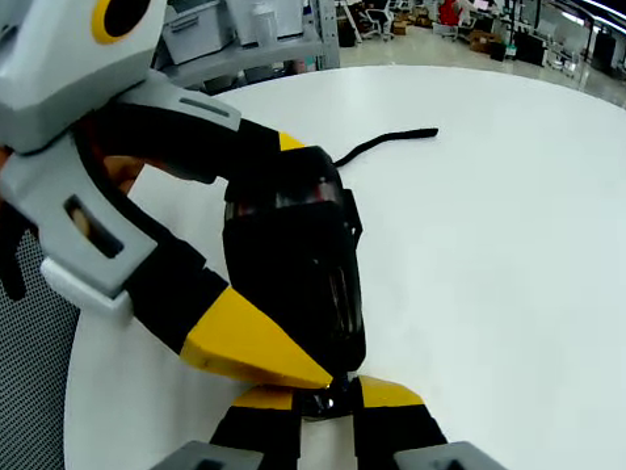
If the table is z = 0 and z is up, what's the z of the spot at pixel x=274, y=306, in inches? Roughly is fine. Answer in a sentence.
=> It's 2in up.
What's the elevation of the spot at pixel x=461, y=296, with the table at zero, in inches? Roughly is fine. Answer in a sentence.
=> Its height is 0in.
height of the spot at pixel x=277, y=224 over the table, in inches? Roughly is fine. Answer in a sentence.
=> It's 3in up.
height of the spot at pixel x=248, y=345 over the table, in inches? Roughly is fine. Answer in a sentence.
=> Its height is 3in.
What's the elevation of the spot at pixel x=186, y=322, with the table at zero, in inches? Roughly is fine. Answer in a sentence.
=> Its height is 3in.
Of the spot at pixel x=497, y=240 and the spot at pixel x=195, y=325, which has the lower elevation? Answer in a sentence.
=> The spot at pixel x=497, y=240 is lower.
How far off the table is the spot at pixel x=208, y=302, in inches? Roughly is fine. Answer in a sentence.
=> Its height is 3in.
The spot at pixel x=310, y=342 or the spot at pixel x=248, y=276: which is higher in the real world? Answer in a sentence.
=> The spot at pixel x=248, y=276 is higher.
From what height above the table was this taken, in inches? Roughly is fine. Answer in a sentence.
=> The camera is at 5in.
